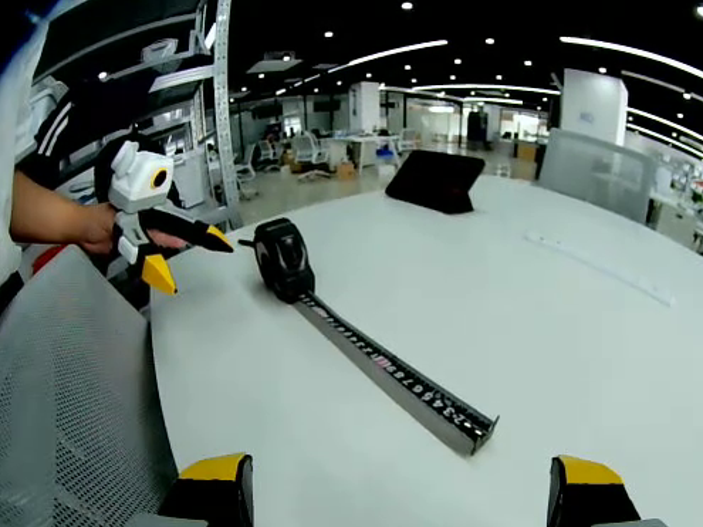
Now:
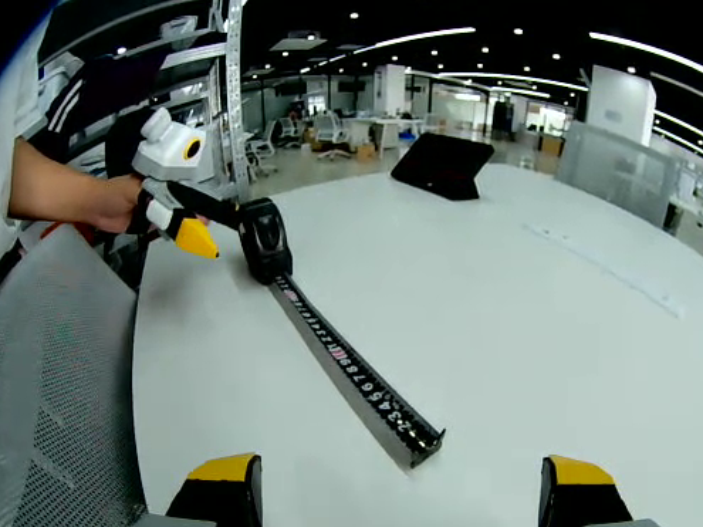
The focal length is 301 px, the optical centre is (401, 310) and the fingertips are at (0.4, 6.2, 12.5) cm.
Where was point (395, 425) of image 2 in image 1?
[451, 419]
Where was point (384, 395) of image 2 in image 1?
[434, 394]
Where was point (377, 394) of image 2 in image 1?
[428, 394]
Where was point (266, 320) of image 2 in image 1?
[299, 336]
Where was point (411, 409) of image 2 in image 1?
[463, 404]
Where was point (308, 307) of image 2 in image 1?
[341, 322]
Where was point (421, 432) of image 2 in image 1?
[475, 422]
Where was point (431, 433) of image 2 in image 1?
[485, 421]
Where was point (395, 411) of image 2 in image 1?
[448, 407]
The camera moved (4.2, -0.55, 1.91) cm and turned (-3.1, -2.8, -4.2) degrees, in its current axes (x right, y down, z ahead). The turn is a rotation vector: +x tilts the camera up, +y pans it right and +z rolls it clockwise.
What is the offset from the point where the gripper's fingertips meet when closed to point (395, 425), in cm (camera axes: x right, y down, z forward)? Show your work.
Same point in image 1: (451, 419)
Lens distortion: small
With the camera's turn undone = (451, 419) rotated by (3.1, 2.8, 4.2) degrees = (458, 406)
Disparity in x = 458 - 395 = 63 px
Pixels from centre = 458 - 401 = 57 px
Depth = (focal length · move right - pixels from centre · move ahead) / disparity = (301 · 4.2 - 57 · 1.91) / 63 = (1264.2 - 108.87) / 63 = 1155.33 / 63 = 18.3 cm
Right of the camera ≈ -0.4 cm
Down from the camera ≈ 7.3 cm
From the fingertips = (right, down, depth) - fingertips = (-0.4, 7.3, 18.3) - (0.4, 6.2, 12.5) = (-0.8, 1.1, 5.8) cm
If I closed now, would that point be between the fingertips? no
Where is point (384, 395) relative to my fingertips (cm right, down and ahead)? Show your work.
Same point in image 1: (434, 394)
Lens distortion: small
With the camera's turn undone = (434, 394) rotated by (3.1, 2.8, 4.2) degrees = (443, 380)
Disparity in x = 443 - 384 = 59 px
Pixels from centre = 443 - 401 = 42 px
Depth = (focal length · move right - pixels from centre · move ahead) / disparity = (301 · 4.2 - 42 · 1.91) / 59 = (1264.2 - 80.22) / 59 = 1183.98 / 59 = 20.1 cm
Right of the camera ≈ -1.2 cm
Down from the camera ≈ 5.8 cm
From the fingertips = (right, down, depth) - fingertips = (-1.2, 5.8, 20.1) - (0.4, 6.2, 12.5) = (-1.6, -0.4, 7.6) cm
If I closed now, would that point be between the fingertips? no
